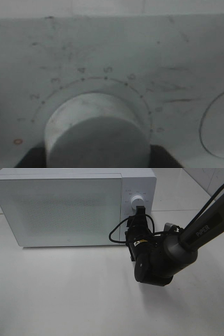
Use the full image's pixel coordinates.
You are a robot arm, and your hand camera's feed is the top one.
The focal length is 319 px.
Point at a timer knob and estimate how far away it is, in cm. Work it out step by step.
Location: (97, 137)
Endpoints: (45, 152), (149, 143)
Size in the image = sqrt((149 - 45)^2 + (152 - 143)^2) = 104 px
Physical size ≈ 3.5 cm
Distance = focal length * physical size / size in the image = 319 * 3.5 / 104 = 10.7 cm
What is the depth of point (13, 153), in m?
0.121
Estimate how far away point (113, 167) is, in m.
0.110
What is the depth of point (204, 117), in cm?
13.3
